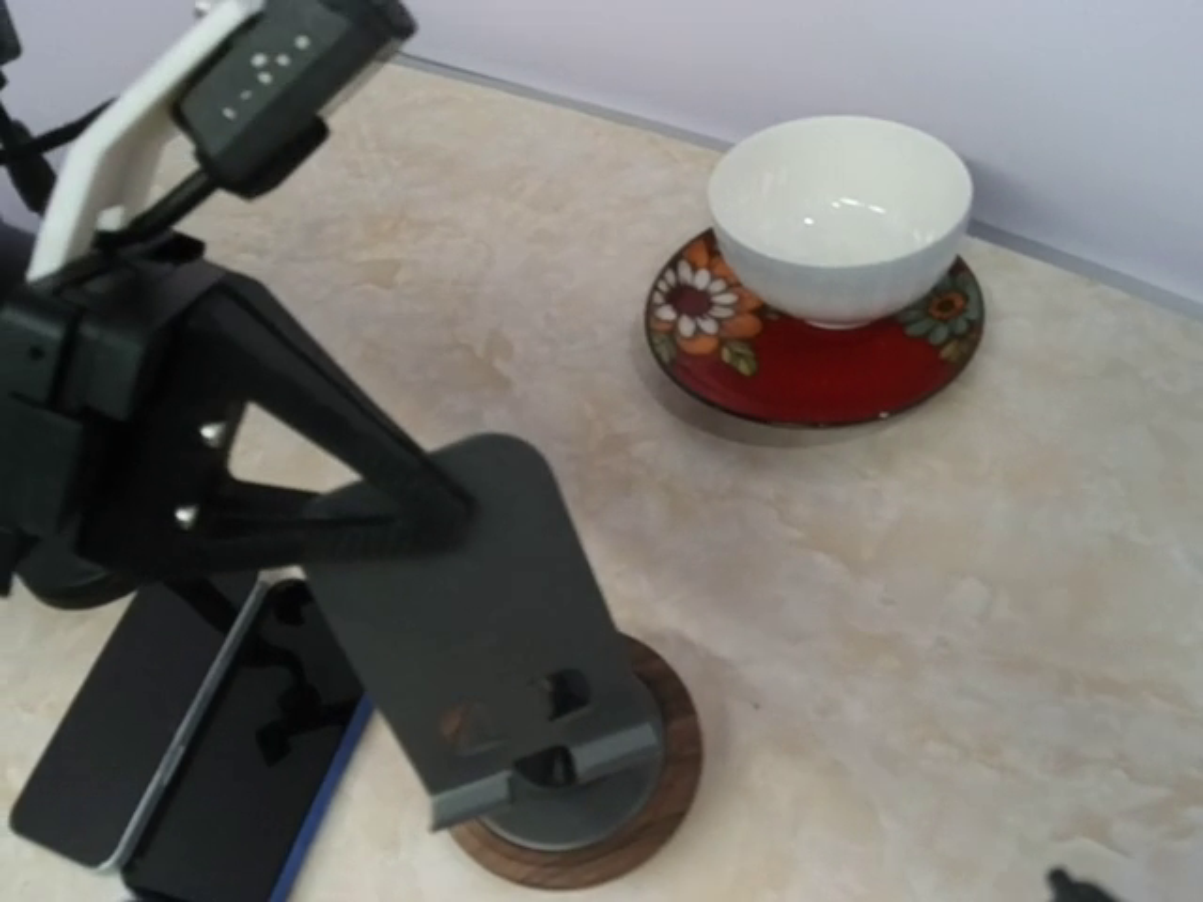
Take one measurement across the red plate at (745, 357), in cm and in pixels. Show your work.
Physical size ≈ 15.3 cm
Opposite edges: (647, 317), (972, 354)
Size in the image = √((972 − 647)² + (354 − 317)²) = 327 px
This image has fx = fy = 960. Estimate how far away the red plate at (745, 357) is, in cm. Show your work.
Distance from the camera = focal length × physical size / size in the image = 960 × 15.3 / 327 = 44.9 cm
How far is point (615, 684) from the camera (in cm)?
25.9
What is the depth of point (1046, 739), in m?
0.309
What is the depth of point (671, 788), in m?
0.300
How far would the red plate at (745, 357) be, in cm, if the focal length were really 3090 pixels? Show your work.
Distance from the camera = focal length × physical size / size in the image = 3090 × 15.3 / 327 = 144.6 cm
